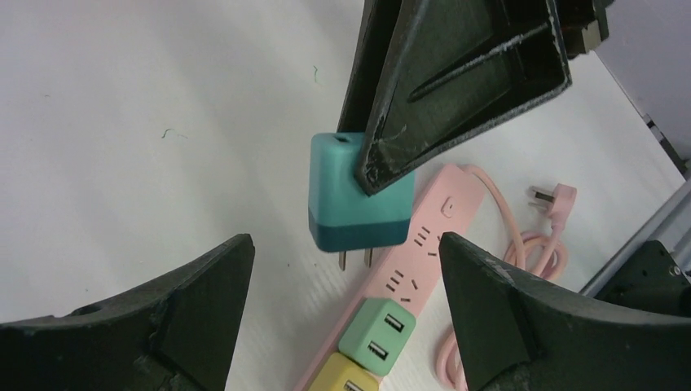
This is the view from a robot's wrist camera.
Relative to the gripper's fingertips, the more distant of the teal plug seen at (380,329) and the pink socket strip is the pink socket strip.
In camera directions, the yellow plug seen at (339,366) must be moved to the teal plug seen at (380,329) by 2.3 cm to the right, 1.8 cm up and 0.7 cm forward.
